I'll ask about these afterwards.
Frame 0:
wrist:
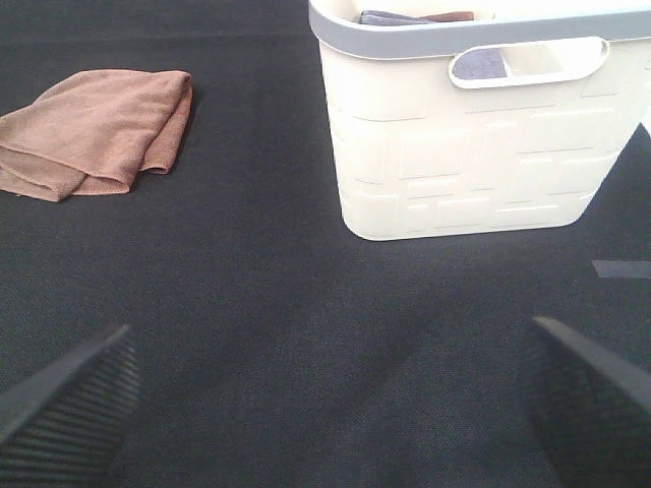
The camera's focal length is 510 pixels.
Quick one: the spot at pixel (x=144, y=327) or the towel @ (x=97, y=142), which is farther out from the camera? the towel @ (x=97, y=142)
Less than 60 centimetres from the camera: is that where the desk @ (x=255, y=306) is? yes
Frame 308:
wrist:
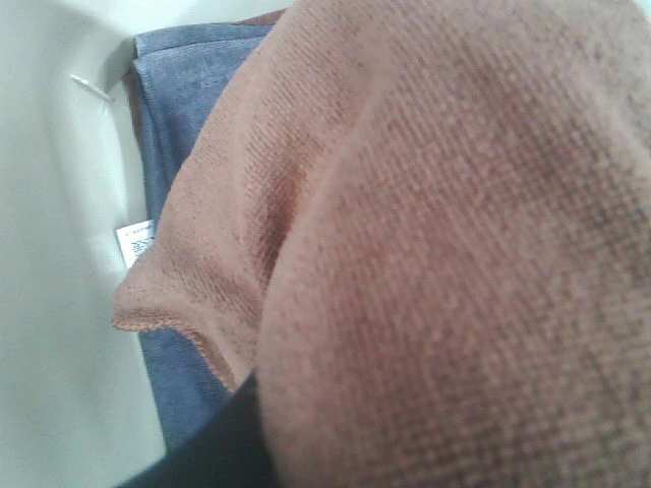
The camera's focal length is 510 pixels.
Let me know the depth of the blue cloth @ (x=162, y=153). 30.2 centimetres
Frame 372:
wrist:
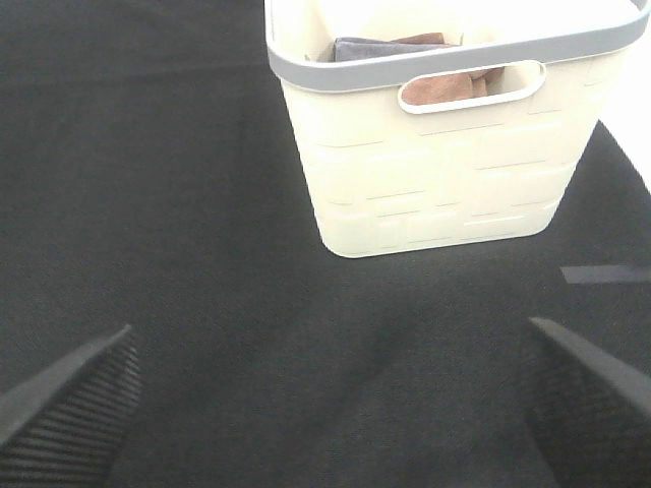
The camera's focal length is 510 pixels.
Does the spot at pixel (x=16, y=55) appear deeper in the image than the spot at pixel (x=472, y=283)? yes
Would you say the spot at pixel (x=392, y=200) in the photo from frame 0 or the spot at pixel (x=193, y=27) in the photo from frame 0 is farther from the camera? the spot at pixel (x=193, y=27) in the photo from frame 0
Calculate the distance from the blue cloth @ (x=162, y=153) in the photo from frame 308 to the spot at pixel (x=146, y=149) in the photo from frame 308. 1.1 centimetres
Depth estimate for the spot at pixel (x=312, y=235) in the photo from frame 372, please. 45.3 centimetres
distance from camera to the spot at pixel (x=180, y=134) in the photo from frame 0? 49.9 centimetres
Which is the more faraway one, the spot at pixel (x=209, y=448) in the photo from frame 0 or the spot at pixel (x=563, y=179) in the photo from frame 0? the spot at pixel (x=563, y=179) in the photo from frame 0
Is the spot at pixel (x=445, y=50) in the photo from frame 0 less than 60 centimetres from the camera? yes
